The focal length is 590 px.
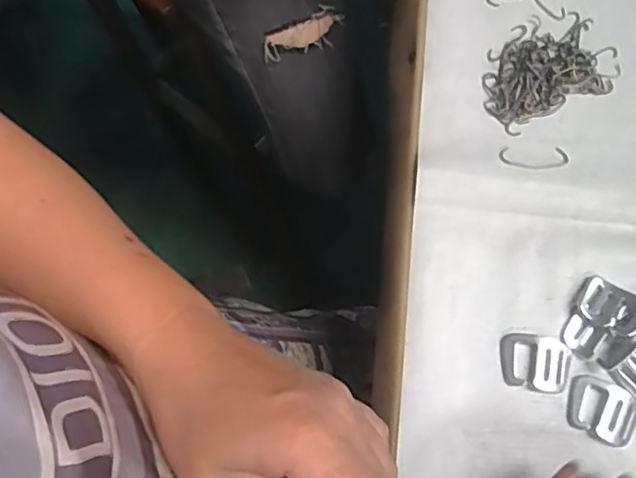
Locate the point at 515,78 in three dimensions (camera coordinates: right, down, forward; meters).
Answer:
(0.145, -0.118, 0.417)

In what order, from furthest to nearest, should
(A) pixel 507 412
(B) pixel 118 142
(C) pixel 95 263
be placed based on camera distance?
1. (B) pixel 118 142
2. (A) pixel 507 412
3. (C) pixel 95 263

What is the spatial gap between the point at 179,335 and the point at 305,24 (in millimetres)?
427

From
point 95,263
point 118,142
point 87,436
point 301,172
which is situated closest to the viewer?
point 87,436

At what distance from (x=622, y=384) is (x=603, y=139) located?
0.17 meters

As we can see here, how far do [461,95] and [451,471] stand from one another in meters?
0.26

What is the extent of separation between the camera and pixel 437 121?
0.41m

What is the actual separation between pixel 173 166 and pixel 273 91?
2.275 ft

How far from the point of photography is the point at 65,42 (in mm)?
1323

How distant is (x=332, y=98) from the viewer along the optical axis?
0.63 m

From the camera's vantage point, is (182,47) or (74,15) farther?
(74,15)

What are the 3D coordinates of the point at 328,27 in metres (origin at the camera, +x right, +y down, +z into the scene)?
(0.012, -0.219, 0.609)

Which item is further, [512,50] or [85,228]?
[512,50]

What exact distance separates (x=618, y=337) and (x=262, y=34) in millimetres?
439

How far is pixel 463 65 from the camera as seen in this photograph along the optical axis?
42.8 centimetres

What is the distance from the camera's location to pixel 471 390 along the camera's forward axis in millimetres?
374

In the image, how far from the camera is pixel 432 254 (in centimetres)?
39.4

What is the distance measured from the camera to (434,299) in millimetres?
387

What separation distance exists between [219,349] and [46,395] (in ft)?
0.23

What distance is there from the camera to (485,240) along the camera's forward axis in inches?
15.49

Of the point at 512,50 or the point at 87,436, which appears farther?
the point at 512,50

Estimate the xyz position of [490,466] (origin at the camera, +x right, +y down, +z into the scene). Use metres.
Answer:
(0.108, 0.142, 0.360)

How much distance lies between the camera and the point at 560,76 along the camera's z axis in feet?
1.34
